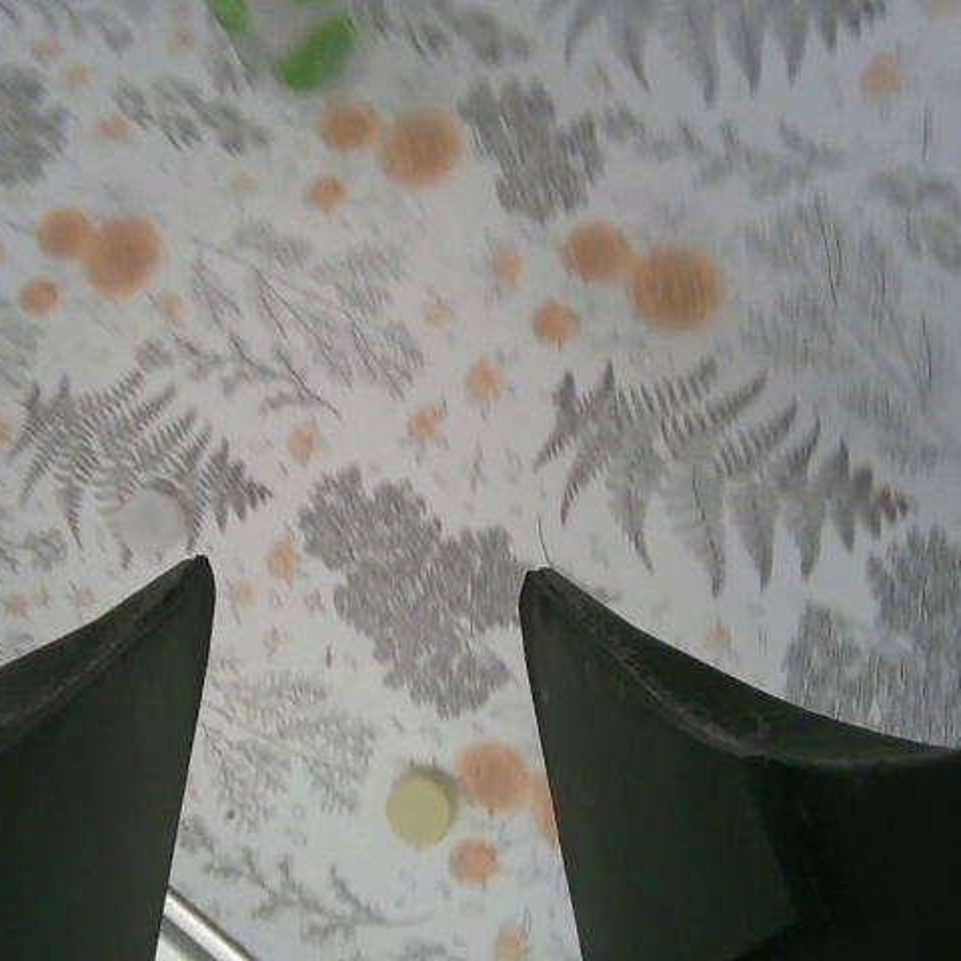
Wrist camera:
Does a tool sliding straight from the pale yellow cap near (421, 805) to the whitish cap near (151, 523) move toward the image's left edge?
(A) yes
(B) no
Answer:
(A) yes
Suppose the whitish cap near (151, 523) is moved to where the pale yellow cap near (421, 805) now sits. Which way does it go in the image, right or left?
(A) left
(B) right
Answer:
(B) right
Measuring in pixels up from the bottom edge of the photo, is the whitish cap near (151, 523) at a greater height than the pale yellow cap near (421, 805)?
(A) no
(B) yes
Answer:
(B) yes
